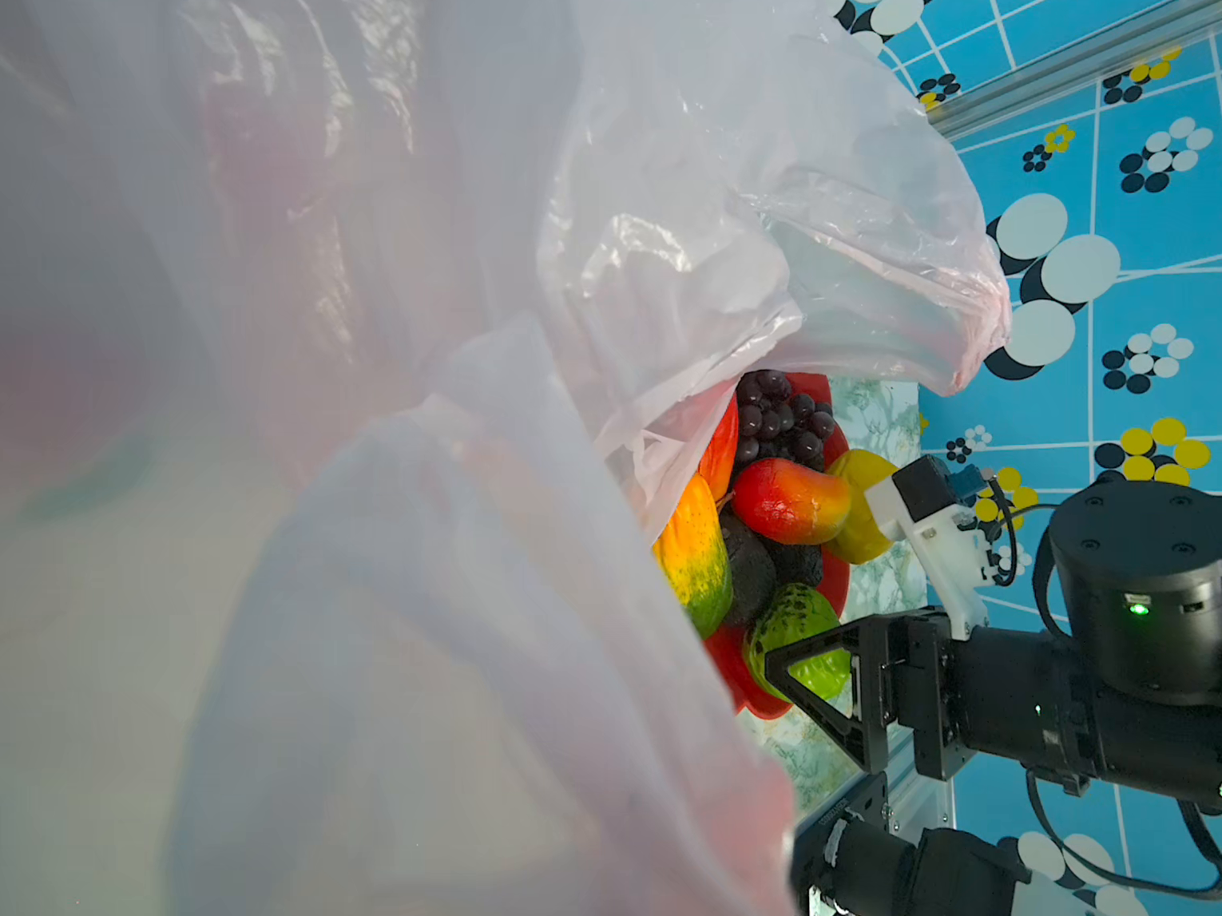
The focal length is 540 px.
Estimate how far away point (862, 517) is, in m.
0.382
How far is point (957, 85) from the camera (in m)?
0.723
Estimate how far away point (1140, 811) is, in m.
0.605
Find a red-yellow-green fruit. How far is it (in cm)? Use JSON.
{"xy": [791, 500], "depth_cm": 33.5}
